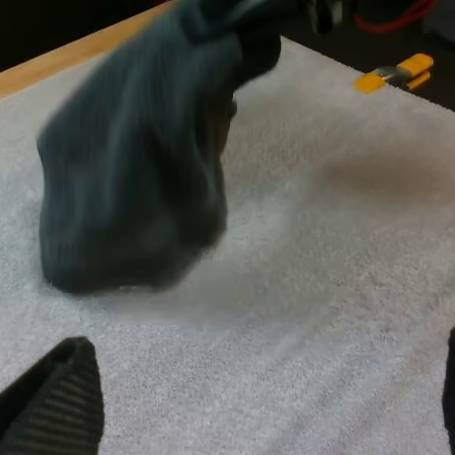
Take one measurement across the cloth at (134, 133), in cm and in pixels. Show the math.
Actual span ≈ 13.1 cm
Edges: (78, 88), (225, 208)
Span in the image = √((225 − 78)² + (208 − 88)²) = 190 px
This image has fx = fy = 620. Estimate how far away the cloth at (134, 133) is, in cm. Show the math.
Distance = focal length × actual span / span in the image = 620 × 13.1 / 190 = 42.7 cm
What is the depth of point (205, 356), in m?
0.459
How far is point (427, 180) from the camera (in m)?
0.613
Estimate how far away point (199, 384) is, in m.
0.442
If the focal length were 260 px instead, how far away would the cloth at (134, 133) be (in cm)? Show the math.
Distance = focal length × actual span / span in the image = 260 × 13.1 / 190 = 17.9 cm
